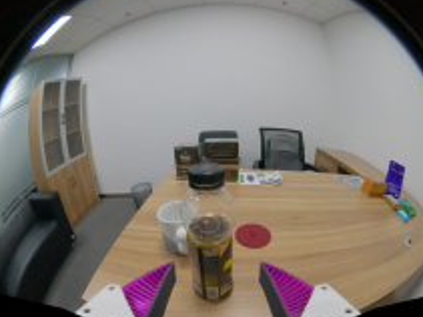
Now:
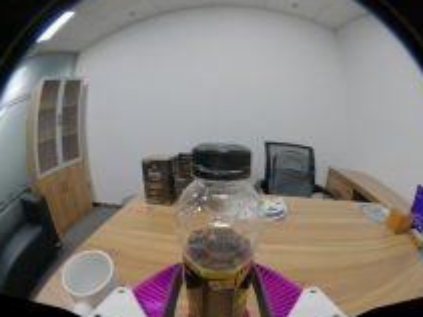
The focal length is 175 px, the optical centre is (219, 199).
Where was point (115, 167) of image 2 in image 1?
[120, 158]
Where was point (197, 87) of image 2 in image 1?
[195, 81]
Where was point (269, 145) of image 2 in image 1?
[263, 130]
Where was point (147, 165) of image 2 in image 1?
[179, 151]
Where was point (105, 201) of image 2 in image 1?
[111, 192]
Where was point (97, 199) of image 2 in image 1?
[103, 191]
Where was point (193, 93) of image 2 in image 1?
[192, 86]
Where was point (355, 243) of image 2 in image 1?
[333, 199]
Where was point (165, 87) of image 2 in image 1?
[165, 82]
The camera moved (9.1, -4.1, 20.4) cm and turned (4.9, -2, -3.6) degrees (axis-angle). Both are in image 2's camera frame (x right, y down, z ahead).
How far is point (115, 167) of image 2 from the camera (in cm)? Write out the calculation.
In image 1: (120, 158)
Lens distortion: too large to triangulate
Estimated depth: about 182.6 cm
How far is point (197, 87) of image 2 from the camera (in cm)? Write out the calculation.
In image 1: (195, 81)
Lens distortion: too large to triangulate
Estimated depth: about 142.3 cm
